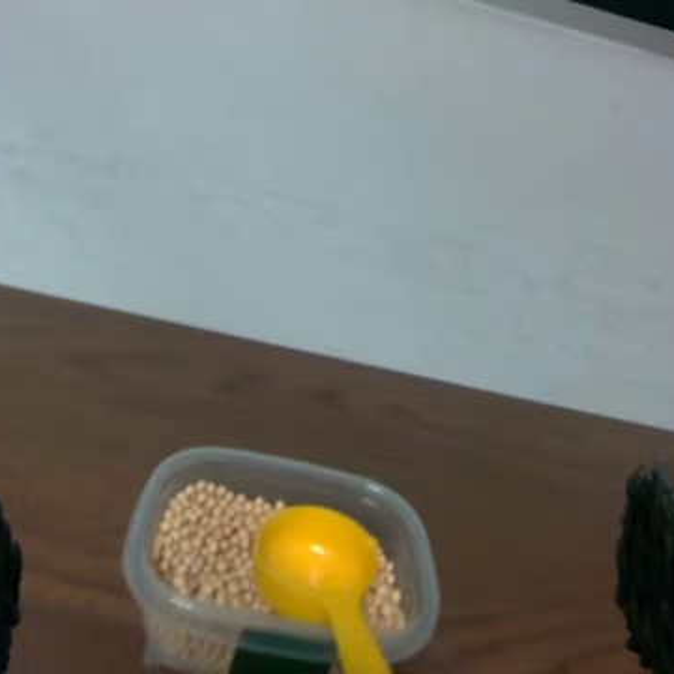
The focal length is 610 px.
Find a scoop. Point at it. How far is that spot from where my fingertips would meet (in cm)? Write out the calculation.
Where the fingertips would meet: pixel (302, 557), depth ≈ 9.5 cm
Scoop: pixel (315, 549), depth ≈ 32.3 cm
Ahead = object depth − fingertip depth = 32.3 − 9.5 = 22.8 cm
Right of the fingertips ≈ 0.7 cm
Down from the fingertips ≈ 8.0 cm
Straight-line distance = √(ahead² + right² + down²) = √(22.8² + 0.7² + 8.0²) = 24.2 cm
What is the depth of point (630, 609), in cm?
8.6
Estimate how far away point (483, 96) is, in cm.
54.5
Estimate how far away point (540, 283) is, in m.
0.63
